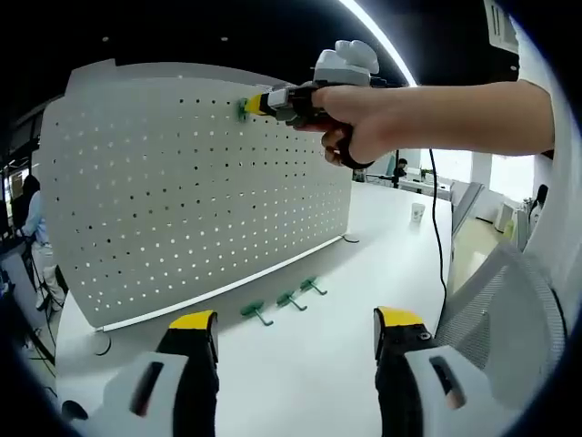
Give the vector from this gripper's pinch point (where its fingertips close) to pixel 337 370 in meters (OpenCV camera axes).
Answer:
(0.060, 0.142, 0.068)

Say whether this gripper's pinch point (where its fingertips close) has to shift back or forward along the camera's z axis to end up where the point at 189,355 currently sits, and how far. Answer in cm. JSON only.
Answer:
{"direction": "back", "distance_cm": 6.7}

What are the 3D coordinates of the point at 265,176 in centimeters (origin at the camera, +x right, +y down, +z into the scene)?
(-5.3, -8.5, 34.2)

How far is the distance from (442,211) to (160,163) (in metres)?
1.44

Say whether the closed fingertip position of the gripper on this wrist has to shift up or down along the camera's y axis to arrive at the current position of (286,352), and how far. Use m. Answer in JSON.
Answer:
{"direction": "down", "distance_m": 0.129}

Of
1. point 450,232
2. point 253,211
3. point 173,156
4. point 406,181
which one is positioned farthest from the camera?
point 406,181

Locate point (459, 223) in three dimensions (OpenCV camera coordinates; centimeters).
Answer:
(76.1, 0.3, 64.0)

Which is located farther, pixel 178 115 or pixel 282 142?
pixel 282 142

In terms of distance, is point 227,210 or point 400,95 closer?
point 400,95

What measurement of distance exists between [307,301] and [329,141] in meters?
0.27

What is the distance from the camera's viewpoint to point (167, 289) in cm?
25.6

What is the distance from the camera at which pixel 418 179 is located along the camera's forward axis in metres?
3.25

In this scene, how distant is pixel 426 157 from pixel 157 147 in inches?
231.09

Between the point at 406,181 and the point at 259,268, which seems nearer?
the point at 259,268

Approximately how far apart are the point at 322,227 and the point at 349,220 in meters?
0.30

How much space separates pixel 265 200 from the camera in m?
0.36

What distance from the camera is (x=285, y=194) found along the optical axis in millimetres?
389

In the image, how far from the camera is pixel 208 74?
1995mm

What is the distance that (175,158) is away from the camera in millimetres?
222

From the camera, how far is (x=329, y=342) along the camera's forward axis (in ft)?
0.78

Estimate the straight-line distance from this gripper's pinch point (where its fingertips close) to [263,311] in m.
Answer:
0.21

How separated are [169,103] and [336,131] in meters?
0.23

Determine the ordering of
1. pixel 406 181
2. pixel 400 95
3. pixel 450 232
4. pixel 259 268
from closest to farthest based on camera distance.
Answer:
pixel 400 95
pixel 259 268
pixel 450 232
pixel 406 181

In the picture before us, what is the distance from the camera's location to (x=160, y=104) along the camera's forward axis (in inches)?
6.97

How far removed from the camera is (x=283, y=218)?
0.40 metres

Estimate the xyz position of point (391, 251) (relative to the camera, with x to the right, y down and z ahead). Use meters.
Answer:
(0.286, 0.085, 0.510)

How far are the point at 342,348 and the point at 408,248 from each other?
43.5 centimetres
